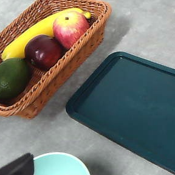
The true width of the red apple at x=70, y=28 is 3 in.
Between the dark teal tray at x=161, y=115 and the dark purple fruit at x=44, y=51, the one closer to the camera is the dark teal tray.
The distance from the camera to the red apple at x=70, y=28 is 20 in.
